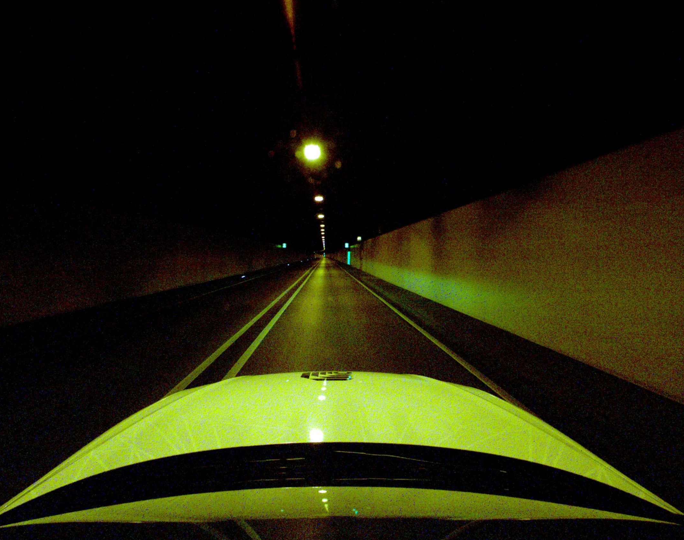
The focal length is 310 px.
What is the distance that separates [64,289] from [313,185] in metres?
10.5

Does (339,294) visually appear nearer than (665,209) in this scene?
No

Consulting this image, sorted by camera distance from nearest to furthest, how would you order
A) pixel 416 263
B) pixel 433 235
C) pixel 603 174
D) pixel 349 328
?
pixel 603 174 → pixel 349 328 → pixel 433 235 → pixel 416 263

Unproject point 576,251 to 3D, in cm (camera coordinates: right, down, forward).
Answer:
(312, -25, 438)

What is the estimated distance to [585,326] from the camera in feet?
13.9

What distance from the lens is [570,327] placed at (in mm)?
4510

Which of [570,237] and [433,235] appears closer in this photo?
[570,237]

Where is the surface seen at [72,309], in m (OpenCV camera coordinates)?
(-6.61, 0.95, 7.28)

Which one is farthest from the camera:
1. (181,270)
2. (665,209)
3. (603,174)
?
(181,270)

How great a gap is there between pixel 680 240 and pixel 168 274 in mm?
13359

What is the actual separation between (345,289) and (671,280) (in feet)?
35.8

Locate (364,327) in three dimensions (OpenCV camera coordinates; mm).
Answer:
(445, 1174, 6635)

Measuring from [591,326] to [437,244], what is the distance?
5.50 m

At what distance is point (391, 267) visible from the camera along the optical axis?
16.0 metres

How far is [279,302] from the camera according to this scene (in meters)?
10.1

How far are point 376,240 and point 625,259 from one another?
17.3m

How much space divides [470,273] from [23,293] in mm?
9599

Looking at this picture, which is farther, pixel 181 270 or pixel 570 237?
pixel 181 270

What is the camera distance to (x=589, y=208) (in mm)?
4167

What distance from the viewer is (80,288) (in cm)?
749

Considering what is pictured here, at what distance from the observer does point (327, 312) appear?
8.26 m

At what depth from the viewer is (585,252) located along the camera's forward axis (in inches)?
168

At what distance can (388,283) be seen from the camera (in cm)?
1497
